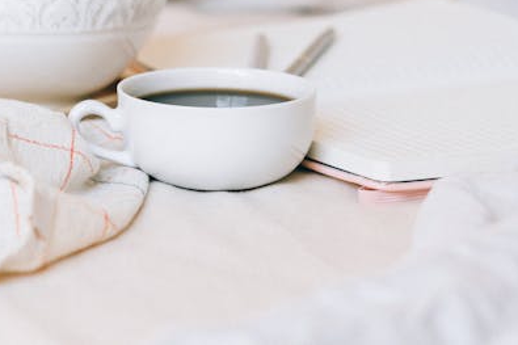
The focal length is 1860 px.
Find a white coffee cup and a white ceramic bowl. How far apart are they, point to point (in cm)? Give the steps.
White coffee cup: pixel (209, 127), depth ≈ 93.5 cm
White ceramic bowl: pixel (25, 7), depth ≈ 102.7 cm
Offset across the image ≈ 11.2 cm
Depth offset = 102.7 - 93.5 = 9.2 cm
Straight-line distance = sqrt(offset across the image^2 + depth offset^2) = sqrt(11.2^2 + 9.2^2) = 14.5 cm
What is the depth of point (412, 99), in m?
1.053
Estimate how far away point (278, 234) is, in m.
0.910
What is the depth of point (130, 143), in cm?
97.0
